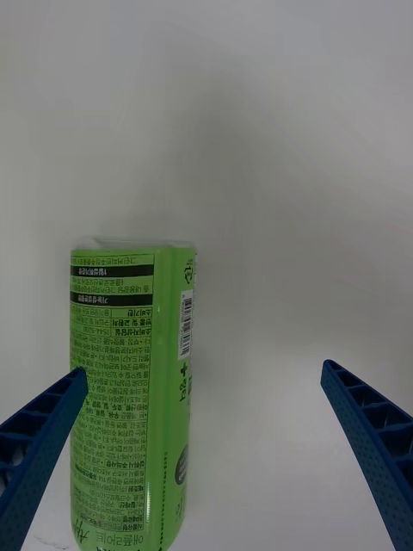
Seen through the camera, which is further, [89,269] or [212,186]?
[212,186]

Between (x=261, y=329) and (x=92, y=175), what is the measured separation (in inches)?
5.54

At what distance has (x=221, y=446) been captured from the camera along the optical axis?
21.0 centimetres

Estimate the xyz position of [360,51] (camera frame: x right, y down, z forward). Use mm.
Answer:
(82, -118, 174)

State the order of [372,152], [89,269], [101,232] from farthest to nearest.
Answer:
[101,232], [372,152], [89,269]

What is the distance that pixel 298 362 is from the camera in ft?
0.640

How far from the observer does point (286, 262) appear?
0.191 m

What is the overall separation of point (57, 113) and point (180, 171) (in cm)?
9.1

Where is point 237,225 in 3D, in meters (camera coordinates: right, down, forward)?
(0.020, -0.030, 0.196)

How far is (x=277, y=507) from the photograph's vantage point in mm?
205

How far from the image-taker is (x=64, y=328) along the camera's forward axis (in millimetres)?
225

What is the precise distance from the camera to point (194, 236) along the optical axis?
20.1cm

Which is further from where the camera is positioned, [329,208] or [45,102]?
[45,102]

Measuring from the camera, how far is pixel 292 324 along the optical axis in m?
0.194

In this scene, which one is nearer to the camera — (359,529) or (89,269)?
(89,269)

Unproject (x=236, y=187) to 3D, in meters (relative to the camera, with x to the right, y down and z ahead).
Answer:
(0.019, -0.052, 0.194)

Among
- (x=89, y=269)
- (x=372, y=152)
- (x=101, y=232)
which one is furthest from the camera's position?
(x=101, y=232)

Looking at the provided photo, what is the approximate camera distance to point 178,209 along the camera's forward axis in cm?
20.2

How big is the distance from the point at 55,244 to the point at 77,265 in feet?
0.264

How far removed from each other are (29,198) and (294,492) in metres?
0.250

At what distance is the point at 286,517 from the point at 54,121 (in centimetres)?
28.7

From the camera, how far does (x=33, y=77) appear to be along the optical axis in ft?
0.704

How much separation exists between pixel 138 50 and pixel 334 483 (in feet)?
0.922
